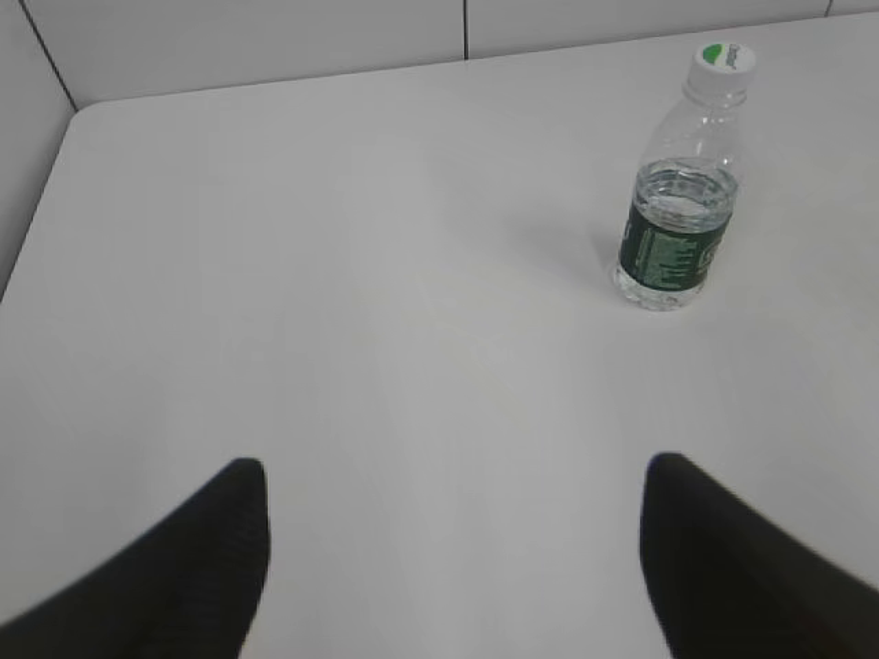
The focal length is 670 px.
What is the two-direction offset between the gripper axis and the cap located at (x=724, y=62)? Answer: right 0.145 m, then up 0.067 m
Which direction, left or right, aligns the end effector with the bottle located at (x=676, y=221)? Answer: right
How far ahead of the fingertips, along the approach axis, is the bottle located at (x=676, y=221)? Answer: 0.293 m
